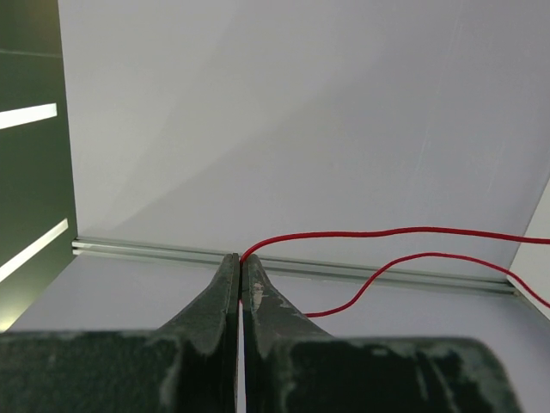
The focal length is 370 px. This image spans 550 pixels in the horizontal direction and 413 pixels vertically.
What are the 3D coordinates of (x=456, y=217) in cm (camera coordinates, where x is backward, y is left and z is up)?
(-78.6, -37.0, -2.2)

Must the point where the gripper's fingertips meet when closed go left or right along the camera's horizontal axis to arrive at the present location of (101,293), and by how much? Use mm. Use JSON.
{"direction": "left", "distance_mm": 308}

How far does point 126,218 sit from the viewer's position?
0.779m

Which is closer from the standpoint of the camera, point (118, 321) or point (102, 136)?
point (118, 321)

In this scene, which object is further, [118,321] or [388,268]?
[388,268]

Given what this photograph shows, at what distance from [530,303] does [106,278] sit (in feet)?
2.743

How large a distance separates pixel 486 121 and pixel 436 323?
0.383m

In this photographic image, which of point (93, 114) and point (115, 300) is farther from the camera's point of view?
point (93, 114)

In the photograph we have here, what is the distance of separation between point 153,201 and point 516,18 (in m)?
0.732

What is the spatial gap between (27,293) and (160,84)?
173.6 cm

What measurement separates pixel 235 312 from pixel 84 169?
2.493 feet

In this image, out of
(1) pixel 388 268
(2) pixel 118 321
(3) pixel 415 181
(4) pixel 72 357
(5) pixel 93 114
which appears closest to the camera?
(4) pixel 72 357

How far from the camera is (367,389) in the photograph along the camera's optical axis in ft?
0.101

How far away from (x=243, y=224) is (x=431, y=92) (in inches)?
17.22

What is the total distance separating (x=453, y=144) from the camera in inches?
28.62

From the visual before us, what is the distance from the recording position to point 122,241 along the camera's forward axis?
2.620ft

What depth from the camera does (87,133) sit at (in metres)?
0.707

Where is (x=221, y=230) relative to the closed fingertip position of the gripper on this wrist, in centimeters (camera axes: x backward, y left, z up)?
(-64.3, 10.3, -3.2)

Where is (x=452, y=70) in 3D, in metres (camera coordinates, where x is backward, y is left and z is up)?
(-0.675, -0.311, 0.240)

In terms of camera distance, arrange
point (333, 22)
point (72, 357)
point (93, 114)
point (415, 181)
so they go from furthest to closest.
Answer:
point (415, 181) → point (93, 114) → point (333, 22) → point (72, 357)

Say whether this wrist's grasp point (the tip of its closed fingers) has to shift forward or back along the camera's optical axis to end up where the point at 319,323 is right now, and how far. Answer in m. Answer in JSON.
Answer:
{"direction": "forward", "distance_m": 0.521}

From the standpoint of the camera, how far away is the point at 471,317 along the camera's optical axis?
2.412ft

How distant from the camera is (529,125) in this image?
713mm

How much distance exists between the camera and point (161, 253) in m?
0.787

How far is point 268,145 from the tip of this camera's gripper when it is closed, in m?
0.591

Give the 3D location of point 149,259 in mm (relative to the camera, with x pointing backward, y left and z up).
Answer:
(-781, 270, -114)

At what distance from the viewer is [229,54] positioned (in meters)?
0.658
